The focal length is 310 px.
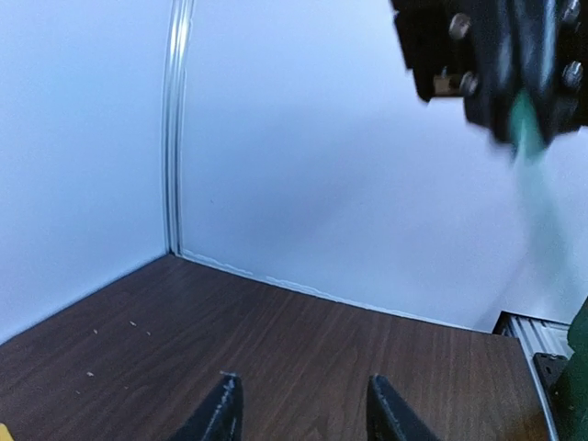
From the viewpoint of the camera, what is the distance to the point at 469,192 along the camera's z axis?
447 millimetres

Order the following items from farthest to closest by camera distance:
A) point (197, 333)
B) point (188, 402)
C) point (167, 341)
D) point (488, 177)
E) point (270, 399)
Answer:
1. point (488, 177)
2. point (197, 333)
3. point (167, 341)
4. point (270, 399)
5. point (188, 402)

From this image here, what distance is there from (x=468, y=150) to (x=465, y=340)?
298mm

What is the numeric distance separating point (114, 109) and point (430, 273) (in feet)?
2.070

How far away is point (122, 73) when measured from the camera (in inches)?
17.55

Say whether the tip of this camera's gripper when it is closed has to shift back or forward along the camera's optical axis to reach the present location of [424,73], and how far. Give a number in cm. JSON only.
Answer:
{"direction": "forward", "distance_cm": 2.4}

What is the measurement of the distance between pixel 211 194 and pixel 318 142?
0.246 metres

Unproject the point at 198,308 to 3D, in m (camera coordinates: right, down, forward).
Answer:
(-0.158, 0.121, 0.448)

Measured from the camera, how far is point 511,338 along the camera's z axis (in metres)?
0.412

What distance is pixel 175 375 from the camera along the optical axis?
12.29 inches

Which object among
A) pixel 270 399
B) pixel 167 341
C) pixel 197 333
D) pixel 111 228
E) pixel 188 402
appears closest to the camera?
pixel 188 402

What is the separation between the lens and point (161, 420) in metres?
0.248

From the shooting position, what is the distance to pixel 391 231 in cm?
50.9

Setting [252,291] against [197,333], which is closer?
[197,333]

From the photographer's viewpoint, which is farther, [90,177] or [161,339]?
[90,177]

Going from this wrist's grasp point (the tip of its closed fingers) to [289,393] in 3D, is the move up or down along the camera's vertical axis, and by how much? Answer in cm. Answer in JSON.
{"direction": "down", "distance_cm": 13.0}

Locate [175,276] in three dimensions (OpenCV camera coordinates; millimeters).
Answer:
(-233, 85, 531)

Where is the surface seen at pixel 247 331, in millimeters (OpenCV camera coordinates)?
(-76, 142, 412)

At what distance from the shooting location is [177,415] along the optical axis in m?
0.260

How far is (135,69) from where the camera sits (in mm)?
469

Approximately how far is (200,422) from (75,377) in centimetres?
34.1

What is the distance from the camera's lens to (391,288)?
536mm

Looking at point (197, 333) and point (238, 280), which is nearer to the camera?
point (197, 333)

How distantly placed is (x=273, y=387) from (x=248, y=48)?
0.551m

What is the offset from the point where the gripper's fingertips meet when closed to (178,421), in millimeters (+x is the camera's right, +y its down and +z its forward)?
(-125, 139, 160)

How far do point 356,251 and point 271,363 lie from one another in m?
0.260

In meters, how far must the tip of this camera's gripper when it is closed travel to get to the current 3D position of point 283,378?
0.270
